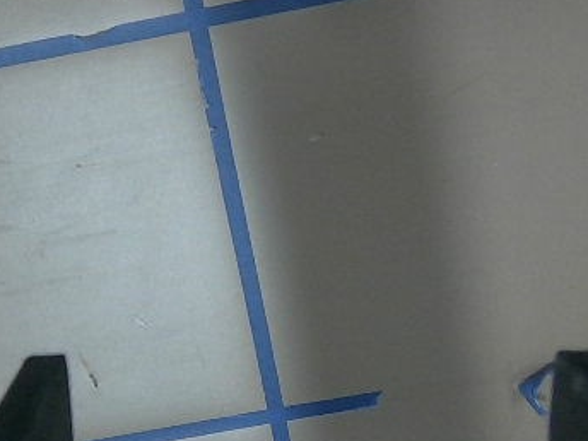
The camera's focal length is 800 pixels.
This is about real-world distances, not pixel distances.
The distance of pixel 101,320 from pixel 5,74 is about 146 mm.
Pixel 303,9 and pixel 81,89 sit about 121 mm from each other.
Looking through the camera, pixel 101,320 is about 450 mm away.
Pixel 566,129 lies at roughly 427 mm from the camera.
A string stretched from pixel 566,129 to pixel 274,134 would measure 154 mm.
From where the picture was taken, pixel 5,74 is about 399 mm away.
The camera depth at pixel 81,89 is 404 mm.
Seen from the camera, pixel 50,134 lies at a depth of 411 mm.
